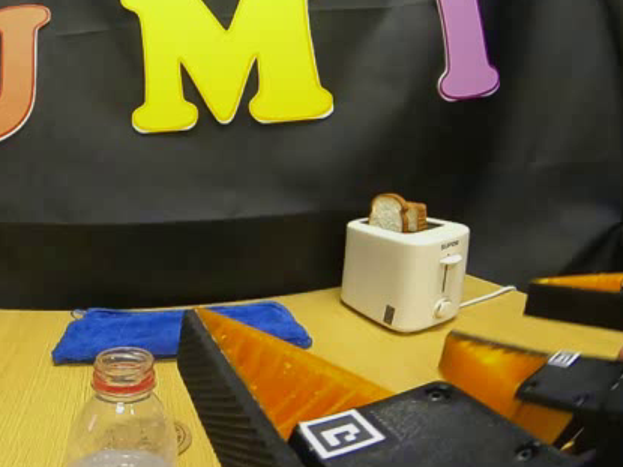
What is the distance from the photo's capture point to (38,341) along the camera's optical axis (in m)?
0.562

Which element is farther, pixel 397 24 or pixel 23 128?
pixel 397 24

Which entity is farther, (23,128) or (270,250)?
(270,250)

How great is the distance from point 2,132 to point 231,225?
1.309 feet

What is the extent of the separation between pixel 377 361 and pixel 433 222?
0.249m

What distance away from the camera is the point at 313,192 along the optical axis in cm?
77.2

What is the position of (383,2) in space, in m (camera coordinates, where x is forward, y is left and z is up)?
(0.765, -0.165, 0.429)

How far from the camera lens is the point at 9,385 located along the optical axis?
44.5 cm

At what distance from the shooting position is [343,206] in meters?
0.797

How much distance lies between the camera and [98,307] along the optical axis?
27.57 inches

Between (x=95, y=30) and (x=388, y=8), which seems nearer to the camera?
(x=95, y=30)

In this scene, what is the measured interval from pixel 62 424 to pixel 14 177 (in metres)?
0.446

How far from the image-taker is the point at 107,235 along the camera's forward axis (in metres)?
0.670

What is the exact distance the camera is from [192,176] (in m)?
0.699

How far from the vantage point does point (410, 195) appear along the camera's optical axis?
84.4cm

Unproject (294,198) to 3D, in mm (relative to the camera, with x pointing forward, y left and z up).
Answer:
(763, 27, 61)

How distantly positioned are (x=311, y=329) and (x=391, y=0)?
0.614 m

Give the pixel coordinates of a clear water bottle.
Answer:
(120, 463)
